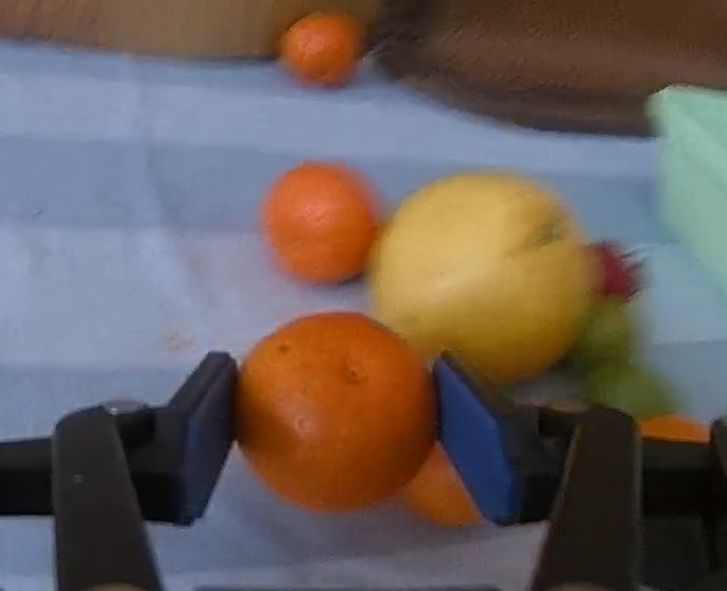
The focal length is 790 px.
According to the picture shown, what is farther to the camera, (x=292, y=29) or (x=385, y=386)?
(x=292, y=29)

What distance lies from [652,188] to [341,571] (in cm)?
28.8

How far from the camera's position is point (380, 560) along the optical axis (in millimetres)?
181

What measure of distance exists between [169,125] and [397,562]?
20.9 cm

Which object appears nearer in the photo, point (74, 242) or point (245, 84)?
point (74, 242)

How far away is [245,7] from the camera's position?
374mm

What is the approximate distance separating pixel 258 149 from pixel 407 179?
63 millimetres

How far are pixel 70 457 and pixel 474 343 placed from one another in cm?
13.8

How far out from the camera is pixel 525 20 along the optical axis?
46.1cm

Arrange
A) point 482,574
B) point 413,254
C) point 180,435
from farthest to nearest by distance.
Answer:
point 413,254 > point 482,574 > point 180,435

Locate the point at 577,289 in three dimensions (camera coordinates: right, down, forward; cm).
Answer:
(5.9, -0.1, 21.5)

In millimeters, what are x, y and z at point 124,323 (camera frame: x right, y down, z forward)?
(-68, 9, 218)

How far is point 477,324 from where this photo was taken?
0.21 metres

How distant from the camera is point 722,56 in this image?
1.787 feet

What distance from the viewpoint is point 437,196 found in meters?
0.22

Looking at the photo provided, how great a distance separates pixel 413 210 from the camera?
0.22 metres

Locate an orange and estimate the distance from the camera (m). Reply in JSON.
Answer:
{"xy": [333, 410], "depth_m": 0.133}

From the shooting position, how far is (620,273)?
0.888 ft
